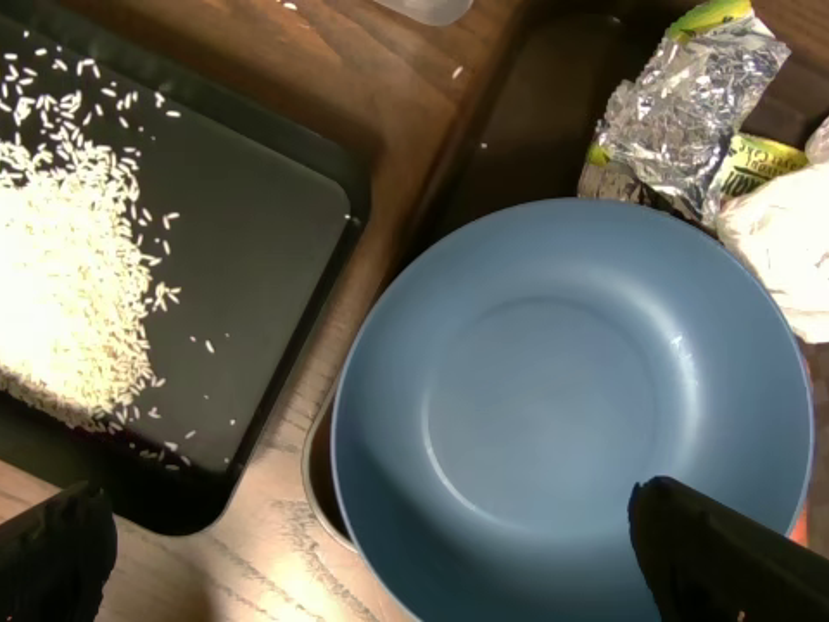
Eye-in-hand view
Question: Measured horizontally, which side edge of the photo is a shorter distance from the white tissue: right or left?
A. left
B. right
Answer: B. right

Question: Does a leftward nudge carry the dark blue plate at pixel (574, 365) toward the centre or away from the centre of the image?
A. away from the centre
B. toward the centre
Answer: B. toward the centre

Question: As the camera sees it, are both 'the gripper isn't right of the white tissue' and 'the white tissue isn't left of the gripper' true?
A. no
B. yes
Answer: B. yes

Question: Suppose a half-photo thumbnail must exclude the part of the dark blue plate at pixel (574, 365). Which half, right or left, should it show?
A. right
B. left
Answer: B. left

